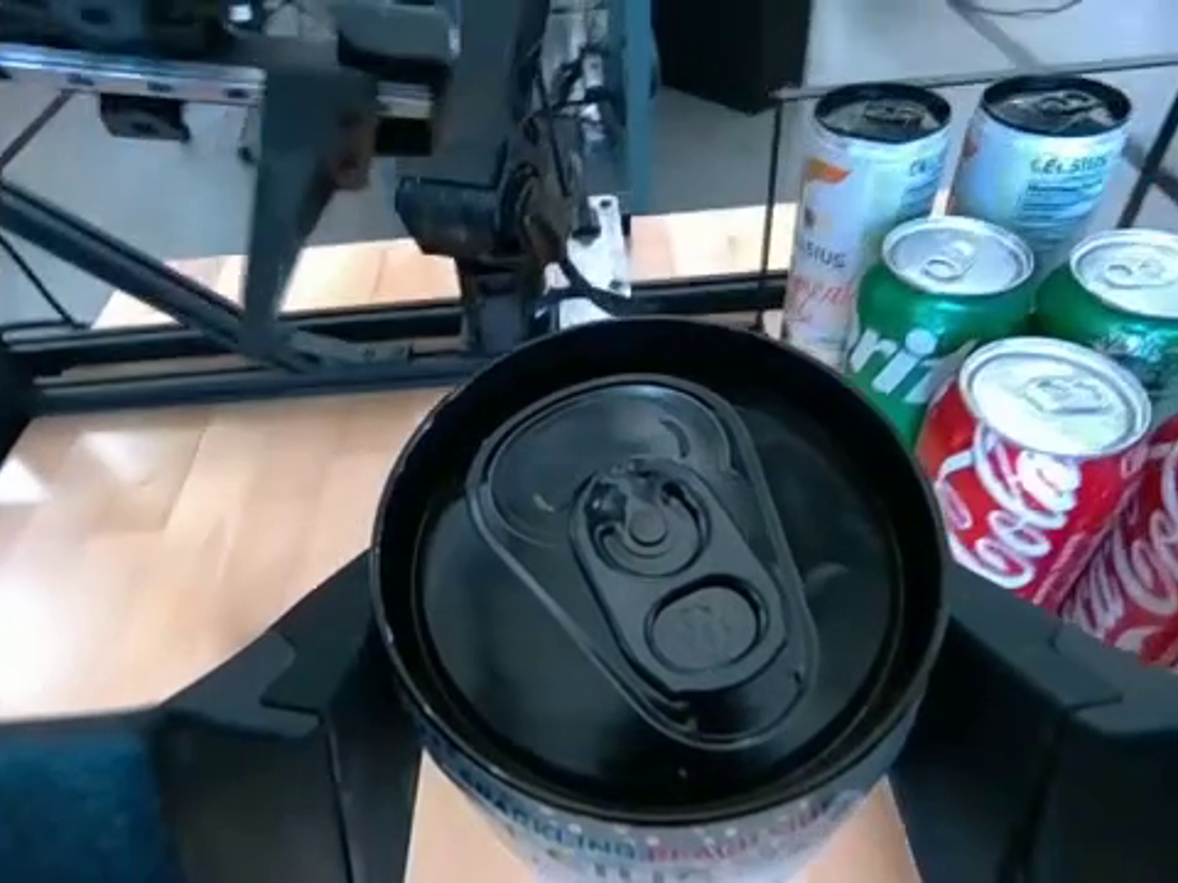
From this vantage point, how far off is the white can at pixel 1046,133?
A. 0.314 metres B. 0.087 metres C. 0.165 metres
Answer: A. 0.314 metres
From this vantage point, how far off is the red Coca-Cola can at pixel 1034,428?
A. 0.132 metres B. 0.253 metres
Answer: B. 0.253 metres
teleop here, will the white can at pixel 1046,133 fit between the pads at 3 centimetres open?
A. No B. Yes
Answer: A. No
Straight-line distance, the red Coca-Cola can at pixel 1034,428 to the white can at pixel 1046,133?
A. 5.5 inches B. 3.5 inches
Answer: A. 5.5 inches
